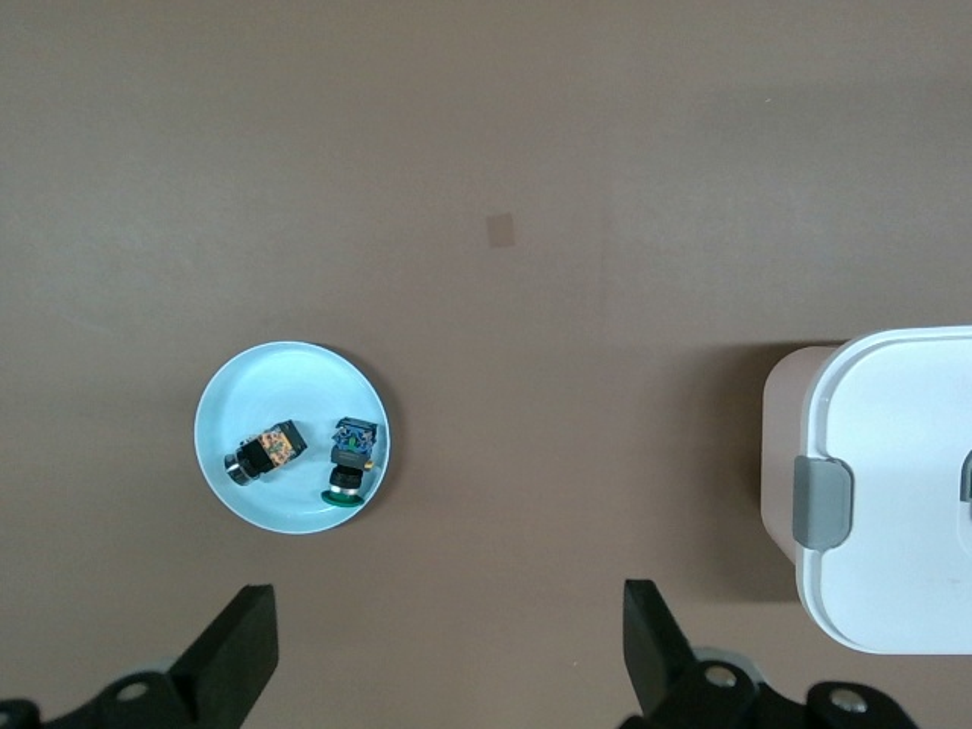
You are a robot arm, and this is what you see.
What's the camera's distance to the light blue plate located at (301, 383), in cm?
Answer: 56.2 cm
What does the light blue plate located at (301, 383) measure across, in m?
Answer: 0.187 m
